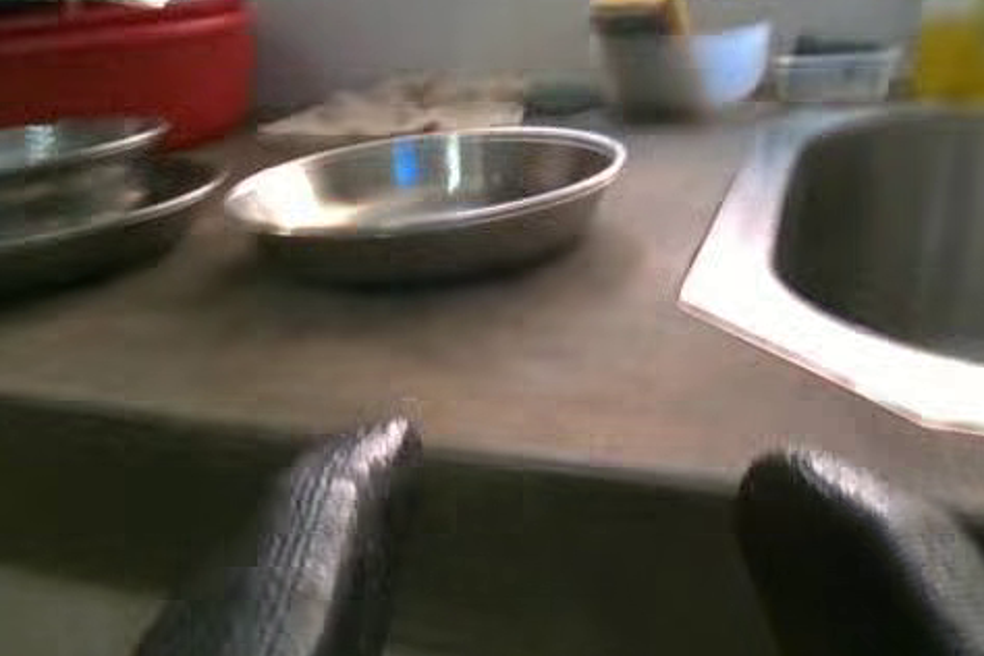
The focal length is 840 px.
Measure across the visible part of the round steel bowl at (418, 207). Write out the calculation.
True size ~ 13.7 cm
Endpoints: (241, 224), (602, 191)
Apparent size = sqrt((602 - 241)**2 + (224 - 191)**2) = 363 px
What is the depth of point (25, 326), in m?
0.31
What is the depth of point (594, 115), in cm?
63.8
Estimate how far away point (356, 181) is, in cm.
40.6
